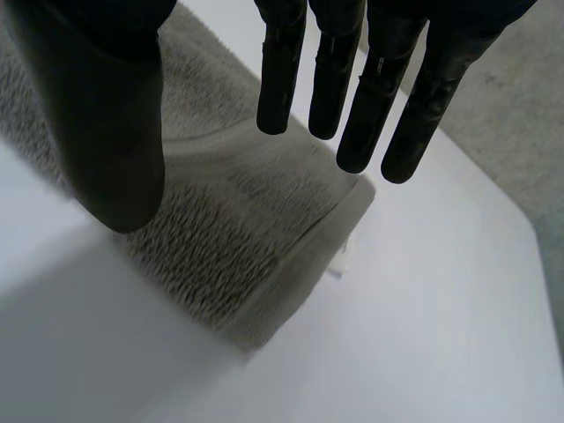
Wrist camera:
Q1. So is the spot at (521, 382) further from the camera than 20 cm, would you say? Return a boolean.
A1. True

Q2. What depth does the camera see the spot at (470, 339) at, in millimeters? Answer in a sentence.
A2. The range from the camera to the spot at (470, 339) is 271 mm.

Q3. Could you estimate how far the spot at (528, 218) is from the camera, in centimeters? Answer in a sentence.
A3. The spot at (528, 218) appears at a camera distance of 61.0 cm.

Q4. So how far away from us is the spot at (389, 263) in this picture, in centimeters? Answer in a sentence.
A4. Measured from the camera, the spot at (389, 263) is 26.5 cm away.

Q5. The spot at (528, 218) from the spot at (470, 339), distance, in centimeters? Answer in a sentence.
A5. The spot at (470, 339) lies at a distance from the spot at (528, 218) of about 45.6 cm.

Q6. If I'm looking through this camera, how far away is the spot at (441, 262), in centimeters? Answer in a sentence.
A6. The spot at (441, 262) sits 31.2 cm from the camera.

